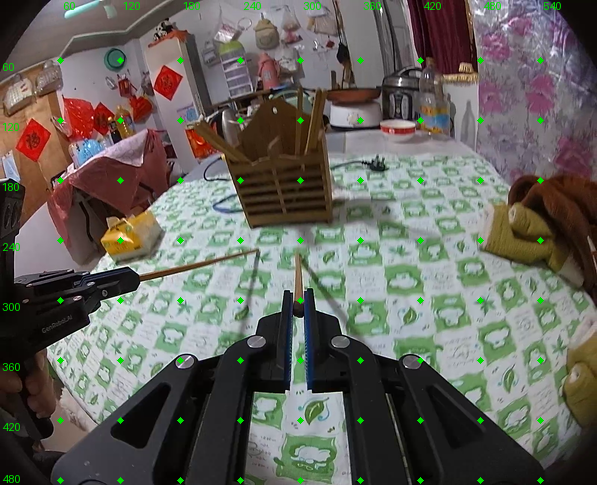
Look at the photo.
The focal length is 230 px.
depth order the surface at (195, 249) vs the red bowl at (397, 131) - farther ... The red bowl at (397, 131).
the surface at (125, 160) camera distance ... 1.27 meters.
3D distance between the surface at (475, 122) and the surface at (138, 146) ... 2.11 meters.
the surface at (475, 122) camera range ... 0.56 meters.
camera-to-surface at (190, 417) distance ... 0.05 meters.
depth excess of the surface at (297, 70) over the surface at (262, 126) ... 1.56 meters.
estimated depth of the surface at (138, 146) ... 1.39 meters.
